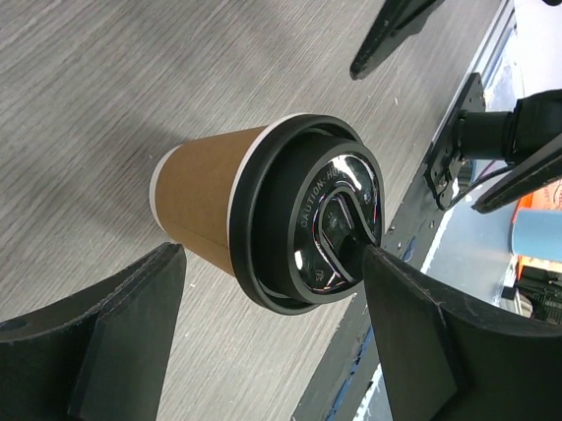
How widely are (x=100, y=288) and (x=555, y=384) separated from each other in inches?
3.69

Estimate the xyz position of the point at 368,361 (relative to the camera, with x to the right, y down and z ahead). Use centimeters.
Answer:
(9.6, 16.6, 42.5)

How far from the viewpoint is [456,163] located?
51.3 cm

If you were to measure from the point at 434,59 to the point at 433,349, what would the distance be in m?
0.454

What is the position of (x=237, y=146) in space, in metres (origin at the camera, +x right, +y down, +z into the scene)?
(-0.018, -0.027, 0.160)

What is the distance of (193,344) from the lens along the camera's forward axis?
254 mm

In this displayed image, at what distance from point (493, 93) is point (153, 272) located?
26.34 inches

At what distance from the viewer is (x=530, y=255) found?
814 mm

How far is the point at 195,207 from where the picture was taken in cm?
16.9

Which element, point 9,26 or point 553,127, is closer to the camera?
point 9,26

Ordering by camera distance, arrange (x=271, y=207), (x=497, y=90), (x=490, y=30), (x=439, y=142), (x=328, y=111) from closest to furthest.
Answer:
(x=271, y=207)
(x=328, y=111)
(x=439, y=142)
(x=490, y=30)
(x=497, y=90)

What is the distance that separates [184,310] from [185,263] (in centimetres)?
10.2

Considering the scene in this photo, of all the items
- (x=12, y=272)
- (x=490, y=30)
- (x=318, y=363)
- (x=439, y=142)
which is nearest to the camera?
(x=12, y=272)

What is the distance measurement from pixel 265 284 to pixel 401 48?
0.339 metres

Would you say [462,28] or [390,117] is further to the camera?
[462,28]

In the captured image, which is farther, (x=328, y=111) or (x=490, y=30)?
(x=490, y=30)

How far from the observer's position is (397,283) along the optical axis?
0.108 m

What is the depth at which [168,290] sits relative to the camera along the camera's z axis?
5.00 inches

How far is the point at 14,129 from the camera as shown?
167 millimetres

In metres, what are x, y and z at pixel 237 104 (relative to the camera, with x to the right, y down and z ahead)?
(-0.029, -0.070, 0.254)

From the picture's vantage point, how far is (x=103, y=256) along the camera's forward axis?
203 mm

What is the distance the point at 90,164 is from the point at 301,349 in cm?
23.6

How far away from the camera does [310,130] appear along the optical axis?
0.159 meters
